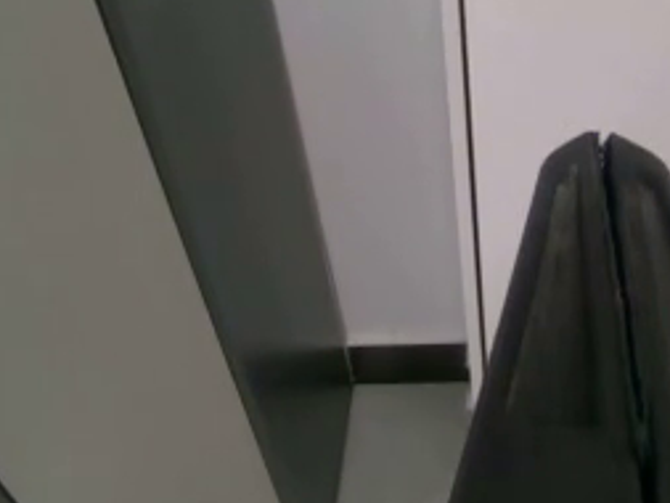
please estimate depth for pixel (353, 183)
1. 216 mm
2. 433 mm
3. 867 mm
3
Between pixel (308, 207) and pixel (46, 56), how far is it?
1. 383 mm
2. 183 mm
1
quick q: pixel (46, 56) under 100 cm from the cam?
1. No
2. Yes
2
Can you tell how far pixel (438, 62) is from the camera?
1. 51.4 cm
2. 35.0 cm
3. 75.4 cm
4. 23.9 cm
3
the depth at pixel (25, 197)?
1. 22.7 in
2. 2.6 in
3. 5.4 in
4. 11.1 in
1
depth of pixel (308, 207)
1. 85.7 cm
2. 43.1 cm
1
